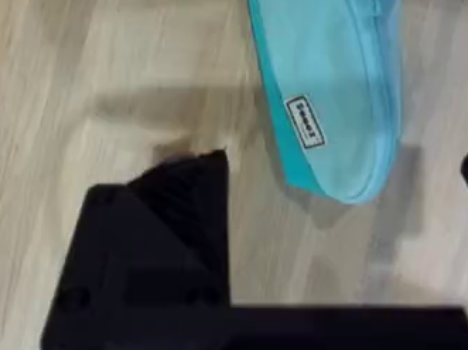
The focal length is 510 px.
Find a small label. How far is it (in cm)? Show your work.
Location: (299, 106)
Endpoints: (294, 97), (315, 146)
Span in the image = √((315 - 294)² + (146 - 97)²) = 53 px
Real span ≈ 3.3 cm
Depth = focal length · real span / span in the image = 510 · 3.3 / 53 = 31.8 cm
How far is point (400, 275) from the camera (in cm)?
35.8
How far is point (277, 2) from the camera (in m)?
0.313
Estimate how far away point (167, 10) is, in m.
0.363
